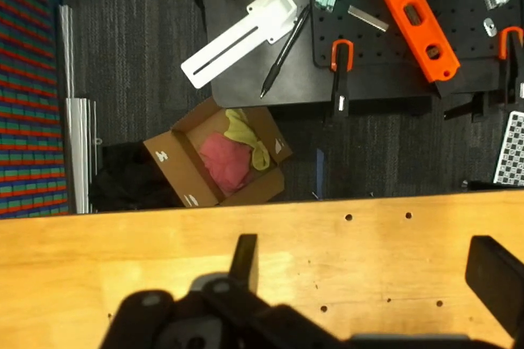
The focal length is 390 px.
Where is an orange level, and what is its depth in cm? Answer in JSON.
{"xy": [434, 55], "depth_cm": 52.8}
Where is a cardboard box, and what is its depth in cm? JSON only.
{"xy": [173, 147], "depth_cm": 125.9}
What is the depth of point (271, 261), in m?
0.542
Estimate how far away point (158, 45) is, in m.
1.450
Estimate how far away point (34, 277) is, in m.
0.559
